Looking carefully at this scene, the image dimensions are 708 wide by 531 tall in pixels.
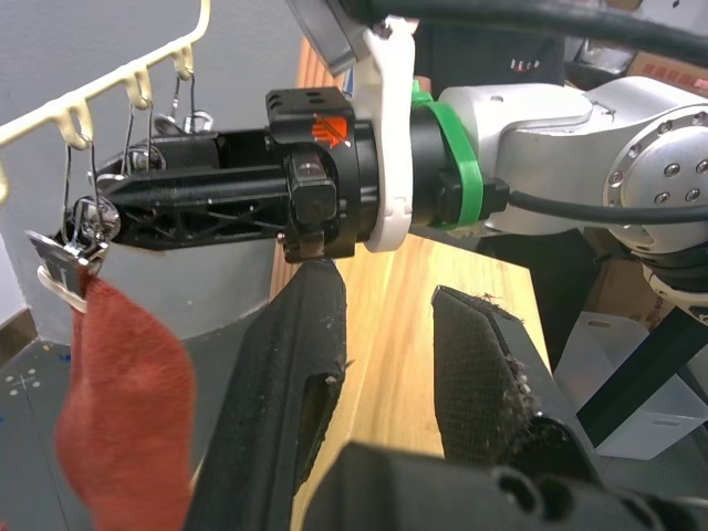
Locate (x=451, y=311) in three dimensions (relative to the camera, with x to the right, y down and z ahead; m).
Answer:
(0.021, 0.010, 0.094)

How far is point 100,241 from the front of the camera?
0.420 feet

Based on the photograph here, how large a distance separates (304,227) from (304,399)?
0.084m

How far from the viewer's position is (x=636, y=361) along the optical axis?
34.07 inches

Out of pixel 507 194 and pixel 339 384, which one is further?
pixel 507 194

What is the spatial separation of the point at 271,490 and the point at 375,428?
1.083 ft

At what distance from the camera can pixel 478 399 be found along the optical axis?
0.074 metres

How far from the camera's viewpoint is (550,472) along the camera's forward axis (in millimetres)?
62

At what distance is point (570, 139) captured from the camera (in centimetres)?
15.7

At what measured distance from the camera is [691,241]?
0.197 metres

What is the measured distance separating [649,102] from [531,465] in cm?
16.2

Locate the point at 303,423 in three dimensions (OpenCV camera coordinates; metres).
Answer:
(-0.007, 0.024, 0.066)

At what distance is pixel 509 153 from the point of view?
6.36 inches

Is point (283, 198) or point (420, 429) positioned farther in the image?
point (420, 429)

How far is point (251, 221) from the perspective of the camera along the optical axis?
0.139 m

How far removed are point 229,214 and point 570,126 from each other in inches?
5.04

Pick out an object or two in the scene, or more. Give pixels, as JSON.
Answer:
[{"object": "clip", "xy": [61, 266]}]

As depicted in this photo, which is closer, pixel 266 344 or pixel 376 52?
pixel 266 344
